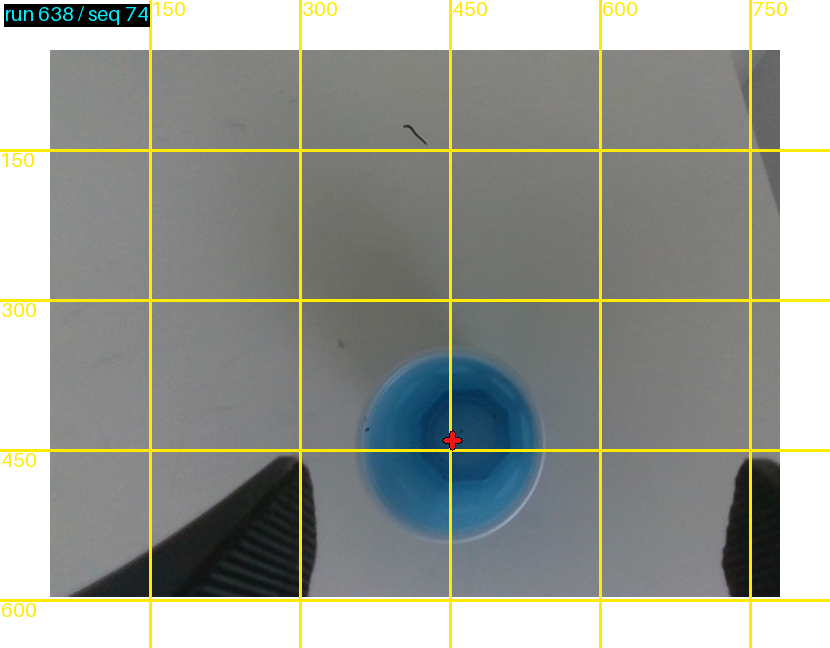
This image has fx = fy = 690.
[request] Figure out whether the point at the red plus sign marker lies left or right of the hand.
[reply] left
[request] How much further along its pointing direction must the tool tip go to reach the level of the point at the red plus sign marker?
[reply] 19.9 cm
